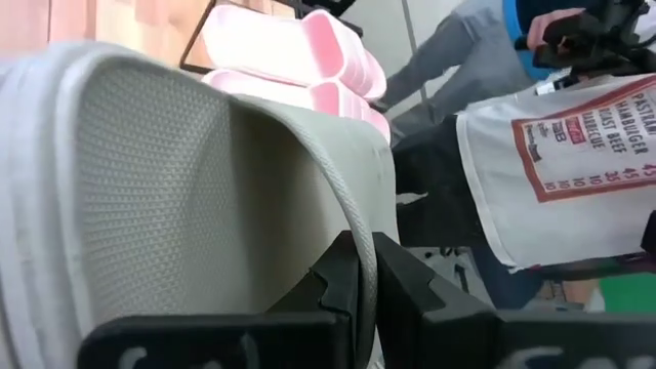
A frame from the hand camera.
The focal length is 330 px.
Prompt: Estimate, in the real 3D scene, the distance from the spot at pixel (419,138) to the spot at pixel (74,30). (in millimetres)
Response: roughly 823 mm

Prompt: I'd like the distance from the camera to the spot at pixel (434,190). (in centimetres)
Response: roughly 93.1 cm

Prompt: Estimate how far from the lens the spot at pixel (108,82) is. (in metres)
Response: roughly 0.090 m

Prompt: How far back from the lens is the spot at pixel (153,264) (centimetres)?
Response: roughly 10.5 cm

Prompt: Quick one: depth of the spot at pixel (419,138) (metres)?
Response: roughly 0.986 m

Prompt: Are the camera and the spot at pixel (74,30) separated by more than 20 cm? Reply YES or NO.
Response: YES

